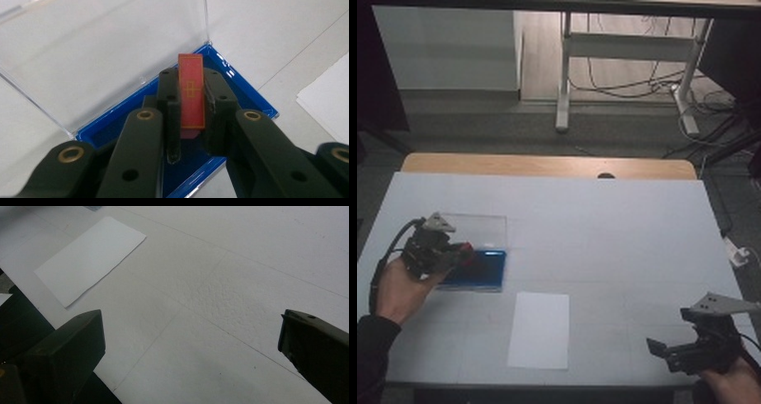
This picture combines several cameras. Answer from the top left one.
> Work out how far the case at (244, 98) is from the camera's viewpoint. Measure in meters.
The camera sees the case at (244, 98) at a depth of 0.165 meters.
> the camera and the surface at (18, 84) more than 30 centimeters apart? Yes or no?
No
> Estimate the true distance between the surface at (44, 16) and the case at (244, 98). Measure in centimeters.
Measured point to point, the surface at (44, 16) and the case at (244, 98) are 20.6 centimeters apart.
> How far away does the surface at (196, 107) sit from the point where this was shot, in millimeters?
Seen from the camera, the surface at (196, 107) lies at a depth of 100 millimeters.
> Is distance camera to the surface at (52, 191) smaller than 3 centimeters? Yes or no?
No
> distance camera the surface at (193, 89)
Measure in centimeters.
Looking through the camera, the surface at (193, 89) is about 10.2 centimeters away.
